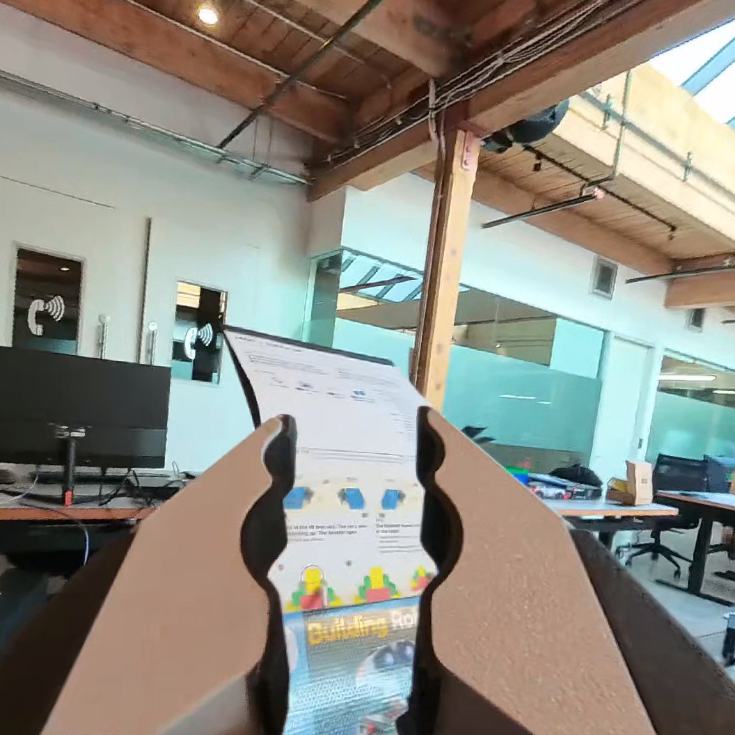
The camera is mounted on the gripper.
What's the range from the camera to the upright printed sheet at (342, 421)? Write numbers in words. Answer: sixty-seven centimetres
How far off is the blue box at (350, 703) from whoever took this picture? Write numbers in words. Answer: forty-five centimetres
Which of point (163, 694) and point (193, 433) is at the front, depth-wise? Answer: point (163, 694)
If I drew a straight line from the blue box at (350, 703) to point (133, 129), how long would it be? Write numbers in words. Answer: four hundred eighty centimetres
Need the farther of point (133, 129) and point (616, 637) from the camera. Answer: point (133, 129)
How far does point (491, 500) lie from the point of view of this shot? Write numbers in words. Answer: ten centimetres
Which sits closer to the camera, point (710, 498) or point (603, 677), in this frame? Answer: point (603, 677)
